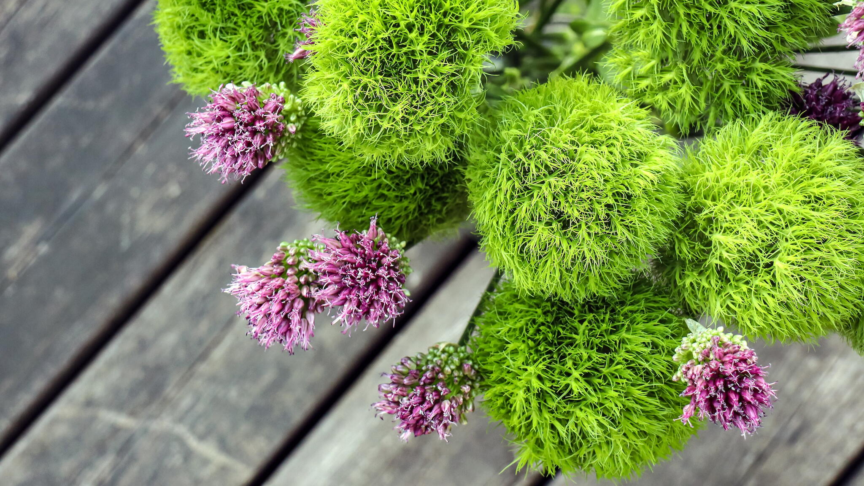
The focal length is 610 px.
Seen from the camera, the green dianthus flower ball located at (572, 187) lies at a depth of 18 cm.
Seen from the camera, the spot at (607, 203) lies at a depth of 18 cm.
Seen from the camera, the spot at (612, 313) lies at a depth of 20 cm.
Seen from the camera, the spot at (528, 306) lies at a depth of 21 cm.
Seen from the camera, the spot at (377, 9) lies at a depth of 18 cm.
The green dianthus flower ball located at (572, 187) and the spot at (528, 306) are 5 cm apart.
